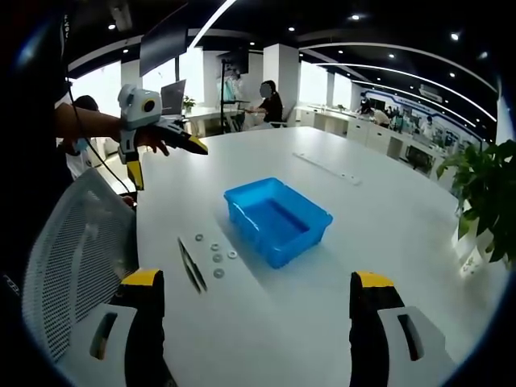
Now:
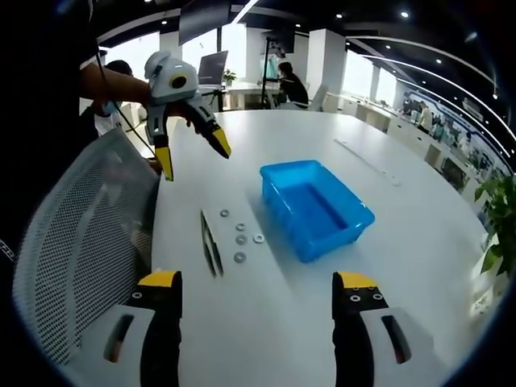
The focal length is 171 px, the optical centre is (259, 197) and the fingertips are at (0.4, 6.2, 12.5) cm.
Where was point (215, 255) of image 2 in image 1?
[197, 274]
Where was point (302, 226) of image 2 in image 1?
[268, 237]
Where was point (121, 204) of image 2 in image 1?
[104, 243]
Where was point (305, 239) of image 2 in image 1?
[272, 247]
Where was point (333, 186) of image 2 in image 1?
[292, 198]
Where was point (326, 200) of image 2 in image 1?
[288, 210]
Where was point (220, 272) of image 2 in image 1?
[204, 288]
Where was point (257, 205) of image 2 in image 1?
[226, 225]
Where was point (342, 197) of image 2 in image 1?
[301, 205]
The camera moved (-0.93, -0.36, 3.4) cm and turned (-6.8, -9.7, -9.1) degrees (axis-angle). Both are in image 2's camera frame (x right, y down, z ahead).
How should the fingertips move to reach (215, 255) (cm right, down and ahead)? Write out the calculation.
In image 1: (197, 274)
Lens distortion: too large to triangulate
Depth by eye ≈ 21.1 cm
Right of the camera ≈ -5.8 cm
Down from the camera ≈ 7.8 cm
Offset = (right, down, depth) − fingertips = (-5.8, 7.8, 21.1) − (0.4, 6.2, 12.5) = (-6.2, 1.6, 8.6) cm
Would closing now pinch that exact spot? no
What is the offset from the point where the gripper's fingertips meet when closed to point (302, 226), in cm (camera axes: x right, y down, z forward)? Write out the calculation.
In image 1: (268, 237)
Lens distortion: too large to triangulate
Depth by eye ≈ 19.3 cm
Right of the camera ≈ 5.0 cm
Down from the camera ≈ 3.5 cm
Offset = (right, down, depth) − fingertips = (5.0, 3.5, 19.3) − (0.4, 6.2, 12.5) = (4.6, -2.7, 6.8) cm
Would closing now pinch that exact spot? no
